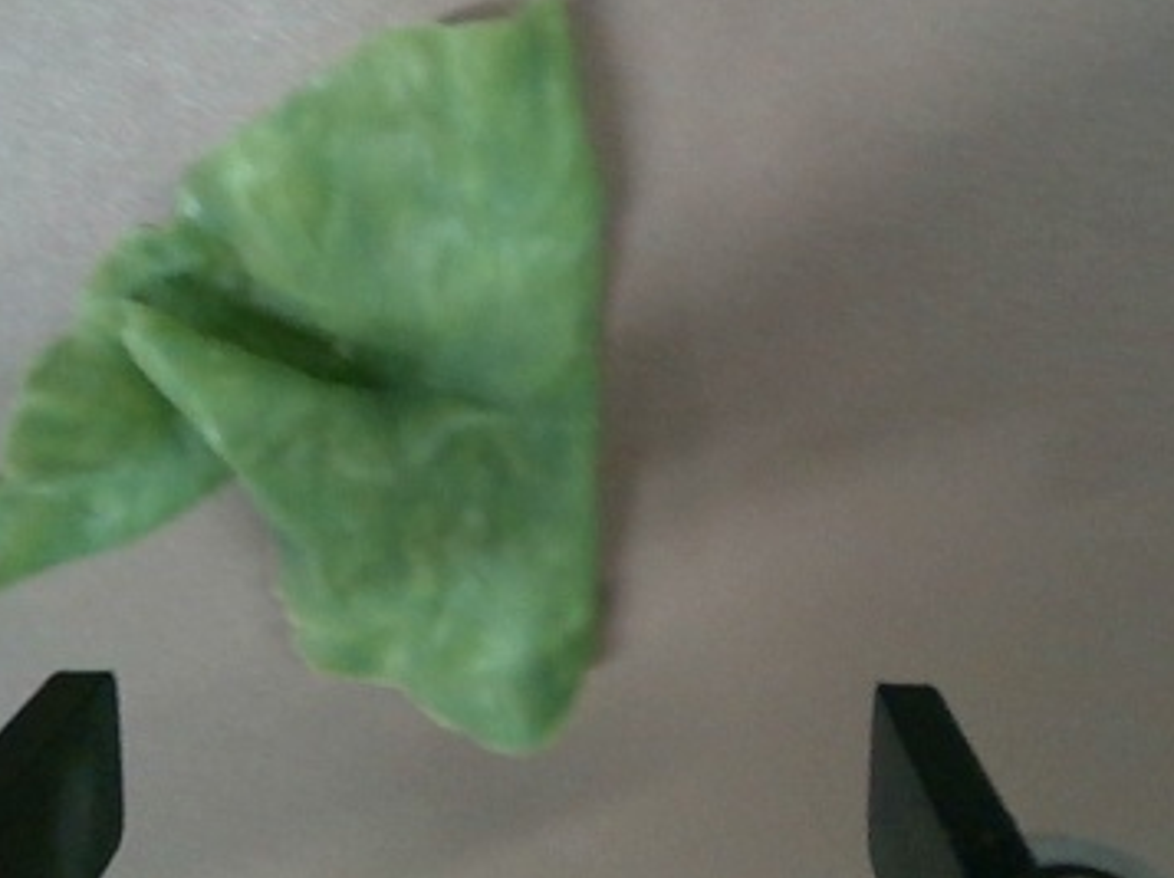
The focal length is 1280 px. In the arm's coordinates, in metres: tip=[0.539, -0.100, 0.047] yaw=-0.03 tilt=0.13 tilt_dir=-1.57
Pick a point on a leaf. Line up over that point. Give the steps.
Leaf: pixel (379, 383)
Where the gripper would land: (513, 595)
Error right in the picture ~ -0.019 m
Error up in the picture ~ 0.036 m
Picture right, in the arm's axes = (cos(yaw), sin(yaw)) = (cos(-0.03), sin(-0.03)) = (1.000, -0.030)
Picture up, in the arm's axes = (-sin(yaw), cos(yaw)) = (0.030, 1.000)
Move = error right * picture right + error up * picture up = -0.019 * (1.000, -0.030) + 0.036 * (0.030, 1.000) = (-0.018, 0.037) m
Target = tip + move = (0.539, -0.100) + (-0.018, 0.037) = (0.521, -0.063) m
Distance to move = sqrt((-0.018)**2 + 0.037**2) = 0.041 m
Lined up already (within 0.02 m)? 0.041 >= 0.02, so no
